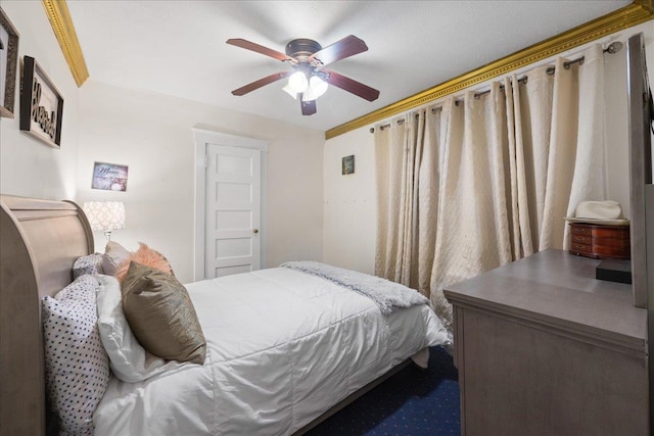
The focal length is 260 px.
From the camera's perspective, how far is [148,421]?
0.90 m

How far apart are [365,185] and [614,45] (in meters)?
2.36

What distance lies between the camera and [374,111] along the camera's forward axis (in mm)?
3299

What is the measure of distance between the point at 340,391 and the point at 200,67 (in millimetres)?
2710

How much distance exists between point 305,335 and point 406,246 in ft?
5.81

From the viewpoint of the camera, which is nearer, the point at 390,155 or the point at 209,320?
the point at 209,320

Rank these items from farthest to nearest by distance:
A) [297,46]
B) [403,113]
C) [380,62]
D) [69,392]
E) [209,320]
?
[403,113] > [380,62] > [297,46] > [209,320] > [69,392]

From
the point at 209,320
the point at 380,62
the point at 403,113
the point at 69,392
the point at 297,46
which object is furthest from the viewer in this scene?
the point at 403,113

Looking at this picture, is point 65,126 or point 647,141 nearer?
point 647,141

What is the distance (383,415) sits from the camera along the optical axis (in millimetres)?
1577

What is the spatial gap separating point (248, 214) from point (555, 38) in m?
3.32

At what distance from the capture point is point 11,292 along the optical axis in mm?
705

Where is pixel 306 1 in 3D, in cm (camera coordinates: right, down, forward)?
(-12, -129, 156)

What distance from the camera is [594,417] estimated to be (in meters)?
0.57

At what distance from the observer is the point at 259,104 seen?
311 cm

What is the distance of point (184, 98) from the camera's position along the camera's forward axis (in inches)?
116

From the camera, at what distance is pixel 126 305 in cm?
104

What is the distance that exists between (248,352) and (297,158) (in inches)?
120

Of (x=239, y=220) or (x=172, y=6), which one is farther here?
(x=239, y=220)

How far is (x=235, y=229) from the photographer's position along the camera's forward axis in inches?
130

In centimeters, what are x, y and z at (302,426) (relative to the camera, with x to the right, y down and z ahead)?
(-12, 103, 130)

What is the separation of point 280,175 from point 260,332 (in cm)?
265

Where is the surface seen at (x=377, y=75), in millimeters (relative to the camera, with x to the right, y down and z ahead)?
(467, -1321, 2418)
